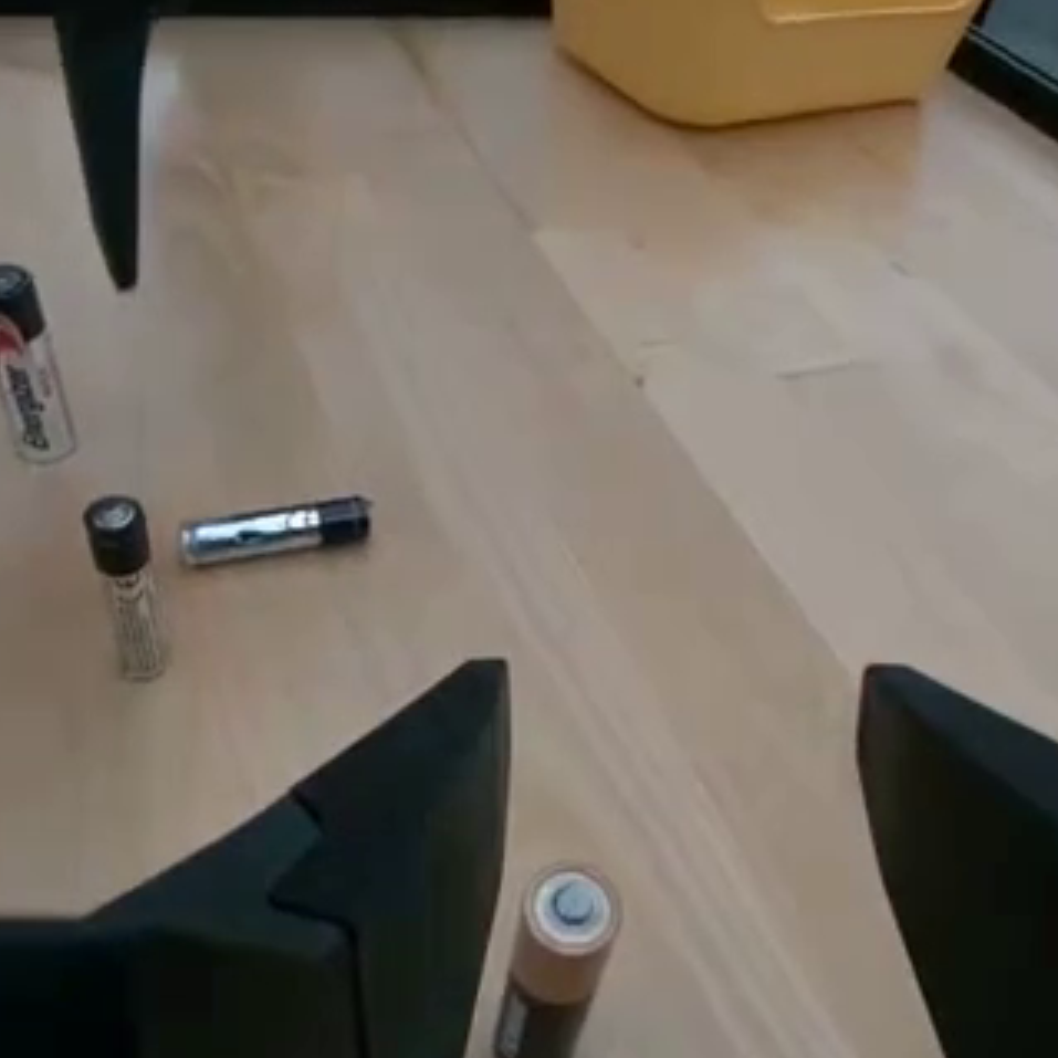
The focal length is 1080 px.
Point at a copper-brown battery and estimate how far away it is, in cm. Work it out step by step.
Pixel: (572, 903)
Edge pixels: (512, 965), (599, 983)
Span in pixels = √((599 − 512)² + (983 − 965)²) = 89 px
True span ≈ 1.3 cm
Distance from the camera = focal length × true span ÷ span in pixels = 1080 × 1.3 ÷ 89 = 15.8 cm
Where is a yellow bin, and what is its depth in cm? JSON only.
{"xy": [751, 11], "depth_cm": 43.0}
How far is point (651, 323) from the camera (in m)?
0.35
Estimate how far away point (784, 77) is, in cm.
46.9
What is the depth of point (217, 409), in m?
0.29
